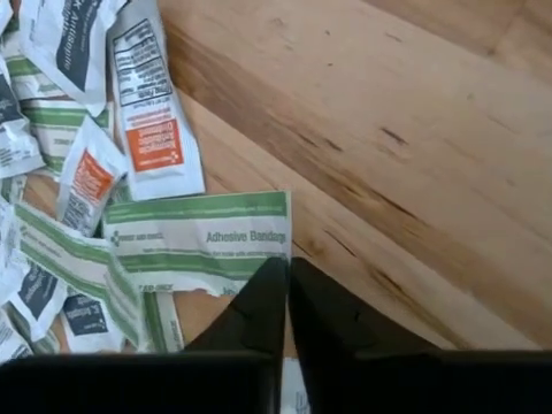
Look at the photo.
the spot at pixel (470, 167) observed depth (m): 0.083
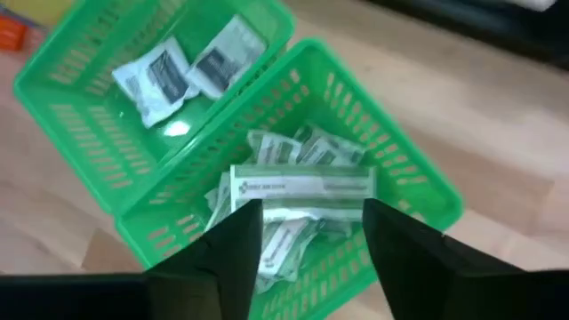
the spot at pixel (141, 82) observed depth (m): 0.212
